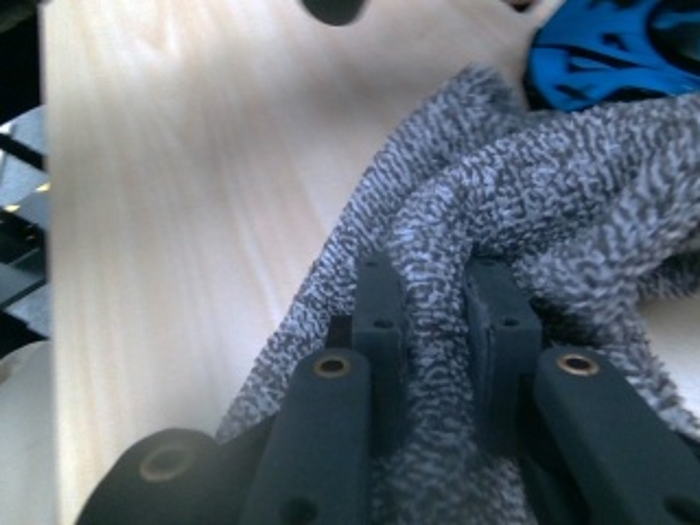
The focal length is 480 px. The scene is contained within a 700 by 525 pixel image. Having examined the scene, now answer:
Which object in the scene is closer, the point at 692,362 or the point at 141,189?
the point at 692,362

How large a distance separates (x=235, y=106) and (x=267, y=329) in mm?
105

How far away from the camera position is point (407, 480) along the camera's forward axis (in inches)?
2.88

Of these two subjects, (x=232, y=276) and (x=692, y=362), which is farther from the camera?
(x=232, y=276)

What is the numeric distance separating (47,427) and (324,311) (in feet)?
0.646

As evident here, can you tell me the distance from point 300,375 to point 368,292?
0.023 metres

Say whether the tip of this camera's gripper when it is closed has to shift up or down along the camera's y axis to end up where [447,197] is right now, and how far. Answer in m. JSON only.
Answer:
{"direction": "up", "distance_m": 0.021}

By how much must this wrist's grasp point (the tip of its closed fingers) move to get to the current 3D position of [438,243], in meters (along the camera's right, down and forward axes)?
(0.000, -0.012, -0.022)

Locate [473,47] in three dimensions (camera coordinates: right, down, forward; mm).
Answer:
(45, -79, 170)

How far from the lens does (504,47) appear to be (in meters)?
0.165

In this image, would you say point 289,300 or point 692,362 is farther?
point 289,300

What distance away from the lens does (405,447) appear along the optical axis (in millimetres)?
75

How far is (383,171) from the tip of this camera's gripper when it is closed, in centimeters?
3.2

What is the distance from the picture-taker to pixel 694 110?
7.3 cm

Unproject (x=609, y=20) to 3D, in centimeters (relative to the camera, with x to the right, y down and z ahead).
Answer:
(7.4, -6.9, 12.9)

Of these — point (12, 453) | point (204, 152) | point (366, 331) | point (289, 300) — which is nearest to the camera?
point (366, 331)

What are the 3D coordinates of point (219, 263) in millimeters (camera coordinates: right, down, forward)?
(-45, 0, 170)

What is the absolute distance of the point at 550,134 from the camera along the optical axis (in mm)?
85

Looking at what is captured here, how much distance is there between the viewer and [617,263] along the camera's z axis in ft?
0.245

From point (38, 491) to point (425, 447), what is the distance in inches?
8.35

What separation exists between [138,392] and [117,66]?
180 millimetres

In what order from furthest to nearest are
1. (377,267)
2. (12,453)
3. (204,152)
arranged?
1. (12,453)
2. (204,152)
3. (377,267)

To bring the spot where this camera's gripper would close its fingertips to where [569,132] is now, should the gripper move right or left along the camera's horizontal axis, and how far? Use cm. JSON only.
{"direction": "right", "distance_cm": 2.3}

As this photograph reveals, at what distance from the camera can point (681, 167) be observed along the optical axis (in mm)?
71

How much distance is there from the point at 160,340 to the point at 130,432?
0.098 feet

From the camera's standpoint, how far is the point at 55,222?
0.709ft

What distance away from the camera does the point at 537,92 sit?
0.136m
